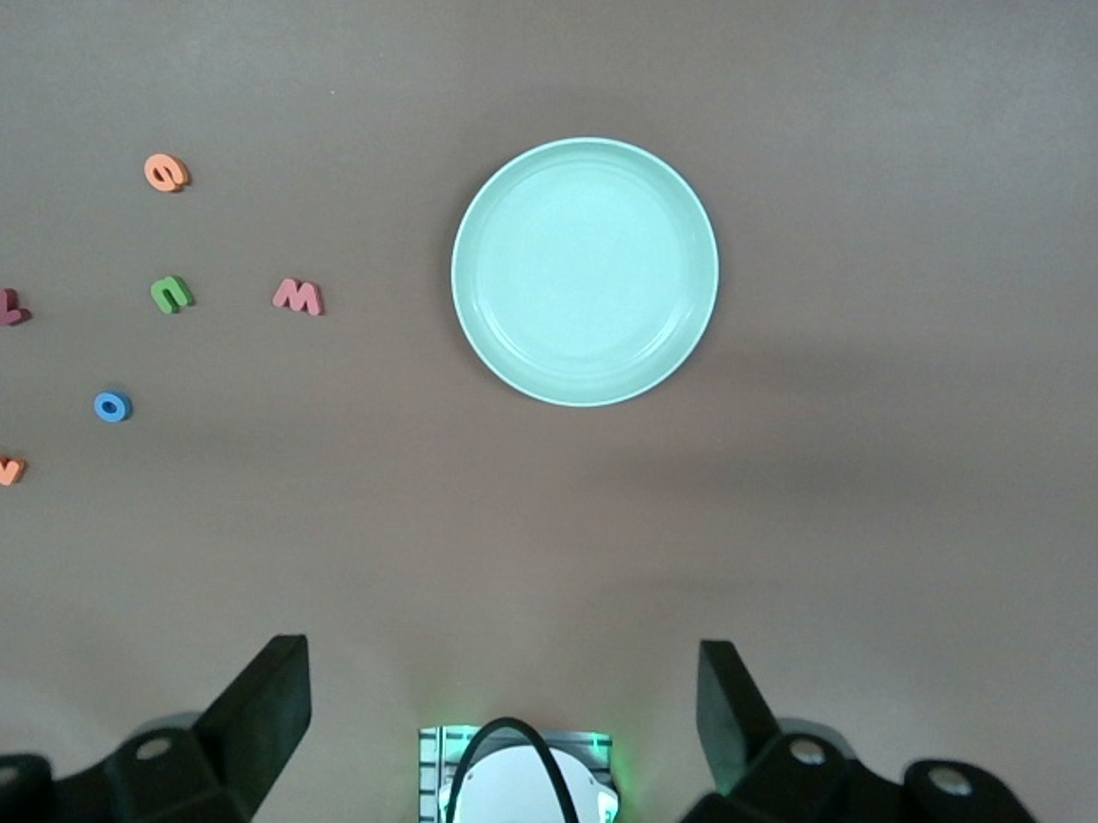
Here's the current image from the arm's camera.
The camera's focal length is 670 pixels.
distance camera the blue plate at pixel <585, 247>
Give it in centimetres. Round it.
50 cm

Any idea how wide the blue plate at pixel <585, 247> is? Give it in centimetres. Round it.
20 cm

